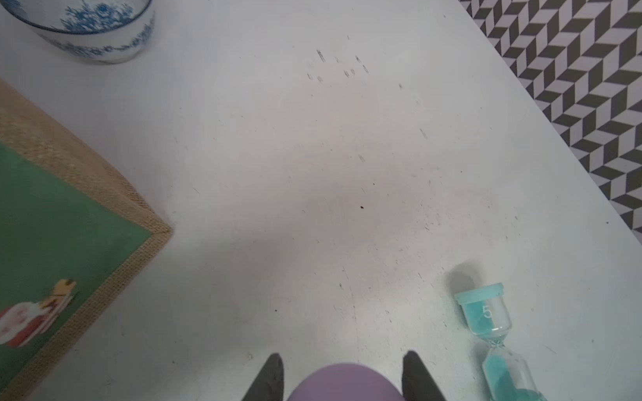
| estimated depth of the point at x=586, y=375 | 26 cm |
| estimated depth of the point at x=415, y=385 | 7 cm |
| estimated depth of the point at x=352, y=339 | 23 cm |
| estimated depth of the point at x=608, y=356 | 28 cm |
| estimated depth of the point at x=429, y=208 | 31 cm |
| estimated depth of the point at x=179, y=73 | 32 cm |
